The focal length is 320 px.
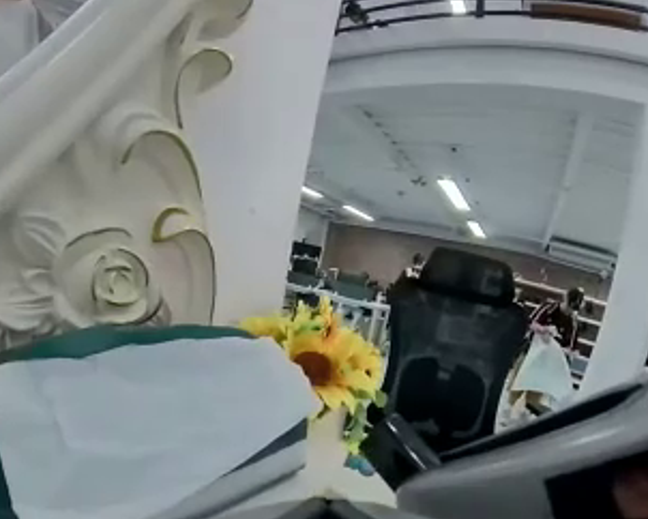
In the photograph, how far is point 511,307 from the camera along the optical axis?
1.06 meters

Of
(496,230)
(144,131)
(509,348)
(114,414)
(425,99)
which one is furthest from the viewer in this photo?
(496,230)

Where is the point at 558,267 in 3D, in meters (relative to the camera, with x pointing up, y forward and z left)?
(0.054, 4.711, -3.810)

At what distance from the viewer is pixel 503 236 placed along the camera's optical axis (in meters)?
5.10

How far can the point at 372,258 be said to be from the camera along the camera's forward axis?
17.973 feet

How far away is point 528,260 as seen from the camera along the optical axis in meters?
4.93

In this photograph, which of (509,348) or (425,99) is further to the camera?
(425,99)

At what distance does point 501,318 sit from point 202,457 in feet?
3.88

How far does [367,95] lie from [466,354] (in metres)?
2.26

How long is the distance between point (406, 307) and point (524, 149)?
2.86m

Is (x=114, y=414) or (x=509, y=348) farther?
(x=509, y=348)

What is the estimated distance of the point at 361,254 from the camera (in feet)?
18.13

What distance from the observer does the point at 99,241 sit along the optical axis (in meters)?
0.16

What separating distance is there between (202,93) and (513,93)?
8.033 ft

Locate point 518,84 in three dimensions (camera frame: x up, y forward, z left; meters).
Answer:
(1.177, 1.891, -1.210)

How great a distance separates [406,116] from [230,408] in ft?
11.23

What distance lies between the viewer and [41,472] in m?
0.07

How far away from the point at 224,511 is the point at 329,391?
5.08 inches

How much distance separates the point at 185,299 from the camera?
0.730 ft

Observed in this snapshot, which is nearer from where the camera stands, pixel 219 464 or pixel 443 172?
pixel 219 464

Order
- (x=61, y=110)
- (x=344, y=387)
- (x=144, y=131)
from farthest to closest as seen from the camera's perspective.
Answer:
1. (x=344, y=387)
2. (x=144, y=131)
3. (x=61, y=110)

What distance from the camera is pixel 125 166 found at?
0.18m

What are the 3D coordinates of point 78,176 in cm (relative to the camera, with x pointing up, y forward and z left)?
(5.1, 15.6, 13.1)
